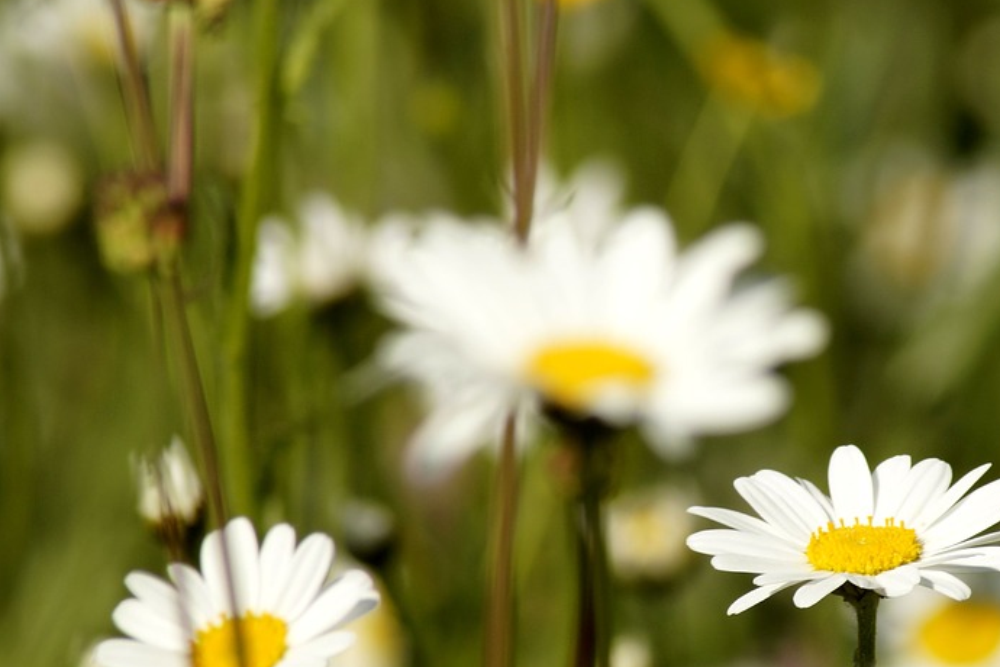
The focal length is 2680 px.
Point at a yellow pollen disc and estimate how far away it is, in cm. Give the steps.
Position in the image: (586, 371)
Endpoints: (528, 374), (652, 369)
Span in the image = sqrt((652 - 528)**2 + (374 - 369)**2) = 124 px
Physical span ~ 1.3 cm
Depth = focal length * physical span / span in the image = 2680 * 1.3 / 124 = 28.1 cm
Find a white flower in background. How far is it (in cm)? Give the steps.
Position in the image: (589, 328)
Endpoints: (381, 305), (822, 338)
Span in the image = sqrt((822 - 381)**2 + (338 - 305)**2) = 442 px
Physical span ~ 4.7 cm
Depth = focal length * physical span / span in the image = 2680 * 4.7 / 442 = 28.5 cm
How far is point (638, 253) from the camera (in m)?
0.31
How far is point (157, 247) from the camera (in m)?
0.28
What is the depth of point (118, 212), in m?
0.29
